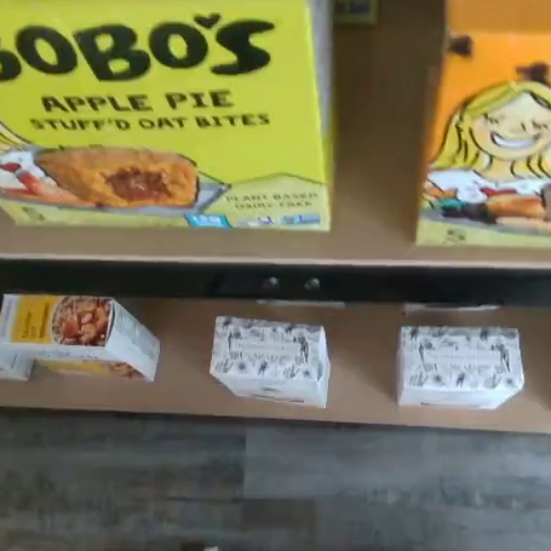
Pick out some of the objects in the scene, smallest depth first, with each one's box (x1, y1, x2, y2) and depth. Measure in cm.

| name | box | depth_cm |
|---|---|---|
| white patterned box | [397, 327, 524, 409] | 74.9 |
| white patterned box | [211, 317, 331, 408] | 78.3 |

